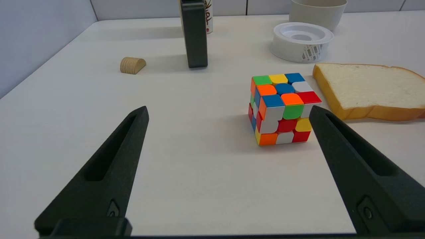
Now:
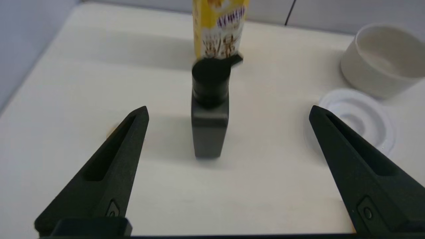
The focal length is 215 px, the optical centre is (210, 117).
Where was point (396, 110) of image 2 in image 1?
[338, 39]
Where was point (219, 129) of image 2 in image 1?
[197, 15]
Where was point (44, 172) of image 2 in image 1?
[69, 89]
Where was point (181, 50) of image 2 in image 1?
[172, 32]
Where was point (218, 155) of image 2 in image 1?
[204, 63]
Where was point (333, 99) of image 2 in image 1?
[284, 27]
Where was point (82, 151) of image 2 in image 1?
[98, 77]
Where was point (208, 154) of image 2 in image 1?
[196, 61]
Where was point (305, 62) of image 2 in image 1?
[264, 27]
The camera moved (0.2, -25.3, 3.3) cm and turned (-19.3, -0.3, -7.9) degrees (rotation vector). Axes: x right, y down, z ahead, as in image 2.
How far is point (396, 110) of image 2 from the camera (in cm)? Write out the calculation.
Same point in image 1: (338, 39)
Lens distortion: small
Corrected for the turn = (338, 39) rotated by (19.3, 0.3, 7.9) degrees = (382, -34)
Shift in y = -34 − 110 = -144 px
Pixels from centre = -34 − 117 = -151 px
Depth = (focal length × move down − pixels from centre × move ahead) / shift = (215 × (-25.3) − (-151) × 3.3) / (-144) = (-5439.5 − (-498.3)) / (-144) = -4941.2 / (-144) = 34.3 cm
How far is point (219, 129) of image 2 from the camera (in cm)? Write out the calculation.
Same point in image 1: (197, 15)
Lens distortion: small
Corrected for the turn = (197, 15) rotated by (19.3, 0.3, 7.9) degrees = (219, -96)
Shift in y = -96 − 129 = -225 px
Pixels from centre = -96 − 117 = -213 px
Depth = (focal length × move down − pixels from centre × move ahead) / shift = (215 × (-25.3) − (-213) × 3.3) / (-225) = (-5439.5 − (-702.9)) / (-225) = -4736.6 / (-225) = 21.1 cm
